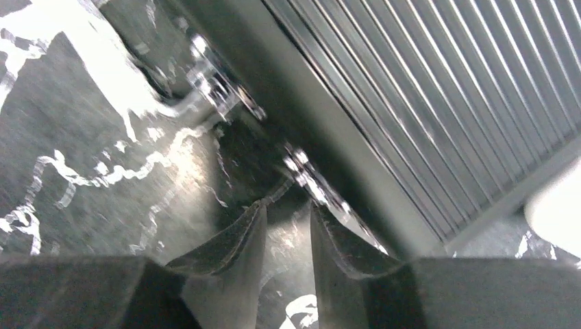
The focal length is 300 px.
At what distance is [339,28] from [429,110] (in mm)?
35

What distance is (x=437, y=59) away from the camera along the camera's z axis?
81 mm

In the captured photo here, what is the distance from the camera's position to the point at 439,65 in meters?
0.08

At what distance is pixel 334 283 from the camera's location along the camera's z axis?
0.06 meters

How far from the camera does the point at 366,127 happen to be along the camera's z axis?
0.269ft

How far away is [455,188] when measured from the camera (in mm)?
93

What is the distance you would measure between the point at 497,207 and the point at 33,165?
18.5 centimetres

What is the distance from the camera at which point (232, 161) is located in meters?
0.14

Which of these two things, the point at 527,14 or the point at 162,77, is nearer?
the point at 527,14

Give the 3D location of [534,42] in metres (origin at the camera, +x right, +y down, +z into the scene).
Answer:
(0.071, -0.037, 0.086)

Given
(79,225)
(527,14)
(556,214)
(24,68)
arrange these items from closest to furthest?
(527,14) < (24,68) < (79,225) < (556,214)

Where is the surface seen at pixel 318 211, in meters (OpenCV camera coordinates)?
(0.011, 0.018, 0.122)

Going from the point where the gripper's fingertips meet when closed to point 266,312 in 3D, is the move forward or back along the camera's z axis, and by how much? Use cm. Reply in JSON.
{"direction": "forward", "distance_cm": 2.2}

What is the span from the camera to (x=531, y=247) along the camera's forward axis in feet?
0.63

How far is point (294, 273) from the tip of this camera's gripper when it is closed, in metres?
0.04

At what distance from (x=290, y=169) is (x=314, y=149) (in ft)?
0.21

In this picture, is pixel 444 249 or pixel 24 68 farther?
pixel 24 68

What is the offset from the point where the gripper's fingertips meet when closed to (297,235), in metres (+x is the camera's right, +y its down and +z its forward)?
(0.005, 0.018, 0.012)

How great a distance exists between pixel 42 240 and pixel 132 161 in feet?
0.19

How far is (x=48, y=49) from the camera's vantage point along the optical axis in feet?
0.39

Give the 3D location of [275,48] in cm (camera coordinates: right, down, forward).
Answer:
(-0.4, -2.9, 7.3)

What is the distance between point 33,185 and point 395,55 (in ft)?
0.52

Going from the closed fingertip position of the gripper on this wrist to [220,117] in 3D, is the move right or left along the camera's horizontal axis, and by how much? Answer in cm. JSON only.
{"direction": "left", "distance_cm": 3.1}

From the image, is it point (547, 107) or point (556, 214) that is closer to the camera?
point (547, 107)

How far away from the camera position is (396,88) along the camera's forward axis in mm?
81

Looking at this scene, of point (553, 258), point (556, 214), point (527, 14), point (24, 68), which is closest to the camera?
point (527, 14)

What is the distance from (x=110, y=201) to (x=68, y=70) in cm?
5.9
